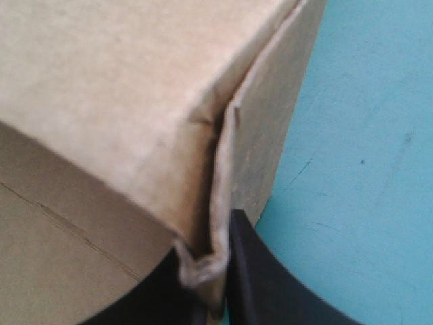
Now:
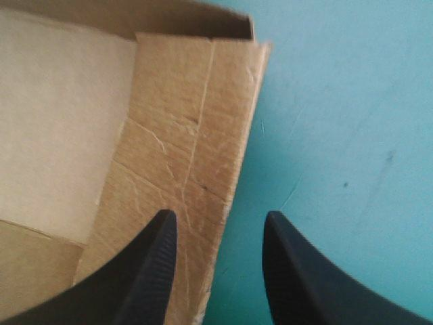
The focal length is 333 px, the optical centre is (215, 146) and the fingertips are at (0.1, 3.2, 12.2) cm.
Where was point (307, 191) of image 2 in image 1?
[322, 167]
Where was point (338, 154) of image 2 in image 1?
[355, 133]
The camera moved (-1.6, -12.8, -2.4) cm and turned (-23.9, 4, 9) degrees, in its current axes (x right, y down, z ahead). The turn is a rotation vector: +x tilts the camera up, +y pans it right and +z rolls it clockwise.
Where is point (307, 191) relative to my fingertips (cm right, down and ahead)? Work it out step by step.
Match in image 1: (322, 167)
Lens distortion: small
Without the rotation = (322, 167) rotated by (23.9, -4, -9) degrees = (294, 8)
Shift in y = 8 - 191 = -183 px
Pixels from centre = 8 - 146 = -138 px
Depth = (focal length × move down - pixels from centre × move ahead) / shift = (333 × (-12.8) - (-138) × (-2.4)) / (-183) = (-4262.4 - 331.2) / (-183) = -4593.6 / (-183) = 25.1 cm
Right of the camera = (x - centre x) × depth / focal length = (307 - 215) × 25.1 / 333 = 6.9 cm
Down from the camera = (y - centre y) × depth / focal length = (191 - 146) × 25.1 / 333 = 3.4 cm
Offset = (right, down, depth) - fingertips = (6.9, 3.4, 25.1) - (0.1, 3.2, 12.2) = (6.8, 0.2, 12.9) cm
Between the fingers? no
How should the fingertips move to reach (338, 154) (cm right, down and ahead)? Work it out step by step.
Match in image 1: (355, 133)
Lens distortion: small
Without the rotation = (355, 133) rotated by (23.9, -4, -9) degrees = (328, -38)
Shift in y = -38 - 154 = -192 px
Pixels from centre = -38 - 146 = -184 px
Depth = (focal length × move down - pixels from centre × move ahead) / shift = (333 × (-12.8) - (-184) × (-2.4)) / (-192) = (-4262.4 - 441.6) / (-192) = -4704 / (-192) = 24.5 cm
Right of the camera = (x - centre x) × depth / focal length = (338 - 215) × 24.5 / 333 = 9.0 cm
Down from the camera = (y - centre y) × depth / focal length = (154 - 146) × 24.5 / 333 = 0.6 cm
Offset = (right, down, depth) - fingertips = (9.0, 0.6, 24.5) - (0.1, 3.2, 12.2) = (8.9, -2.6, 12.3) cm
Between the fingers? no
